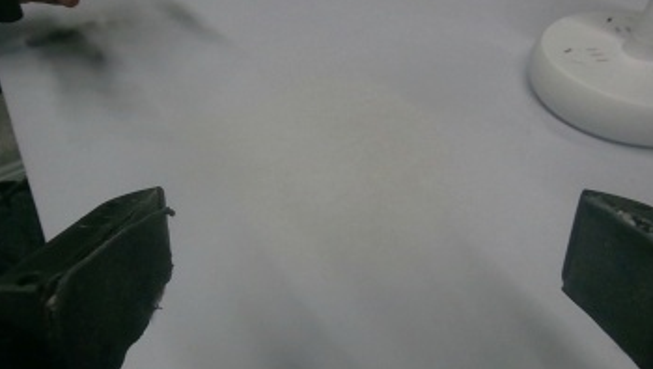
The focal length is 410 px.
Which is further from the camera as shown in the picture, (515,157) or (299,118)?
(299,118)

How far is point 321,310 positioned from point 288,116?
0.447 ft

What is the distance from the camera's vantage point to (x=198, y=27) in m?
0.359

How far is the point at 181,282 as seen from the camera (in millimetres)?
186

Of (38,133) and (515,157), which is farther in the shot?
(38,133)

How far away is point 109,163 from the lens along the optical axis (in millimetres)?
244

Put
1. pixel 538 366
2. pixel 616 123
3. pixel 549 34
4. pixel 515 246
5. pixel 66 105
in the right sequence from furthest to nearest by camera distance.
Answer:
pixel 66 105
pixel 549 34
pixel 616 123
pixel 515 246
pixel 538 366

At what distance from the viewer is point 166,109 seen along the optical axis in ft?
0.914

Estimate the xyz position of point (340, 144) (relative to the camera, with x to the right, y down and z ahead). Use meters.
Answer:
(0.008, -0.024, 0.245)

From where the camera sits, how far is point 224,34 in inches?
13.69

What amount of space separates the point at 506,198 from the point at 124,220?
0.621ft

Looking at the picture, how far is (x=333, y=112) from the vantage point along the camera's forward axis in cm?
26.6

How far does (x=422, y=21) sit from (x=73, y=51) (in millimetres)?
298

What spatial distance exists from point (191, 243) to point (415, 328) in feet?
0.371

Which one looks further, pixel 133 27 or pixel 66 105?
pixel 133 27

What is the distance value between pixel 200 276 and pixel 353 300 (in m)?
0.071

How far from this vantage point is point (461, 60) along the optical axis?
0.300 meters

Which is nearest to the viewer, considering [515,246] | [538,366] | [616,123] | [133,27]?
[538,366]

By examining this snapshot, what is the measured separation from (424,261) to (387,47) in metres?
0.195

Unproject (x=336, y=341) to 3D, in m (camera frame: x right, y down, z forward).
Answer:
(0.004, 0.064, 0.164)

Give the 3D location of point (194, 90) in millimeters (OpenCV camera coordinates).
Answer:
(-95, -68, 292)

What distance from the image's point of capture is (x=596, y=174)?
0.716 feet

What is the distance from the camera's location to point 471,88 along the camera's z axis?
27.6cm
